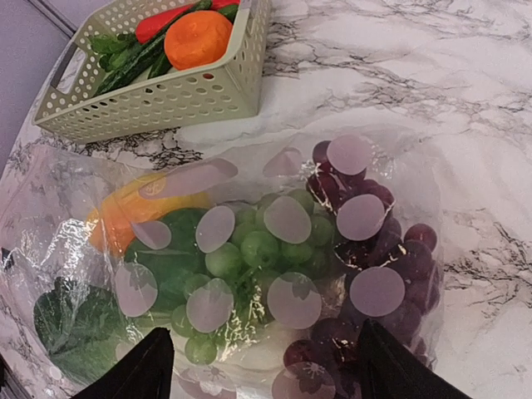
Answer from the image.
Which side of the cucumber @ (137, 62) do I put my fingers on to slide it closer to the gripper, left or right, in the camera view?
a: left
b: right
a
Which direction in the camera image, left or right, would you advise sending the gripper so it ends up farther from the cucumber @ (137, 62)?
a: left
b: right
b
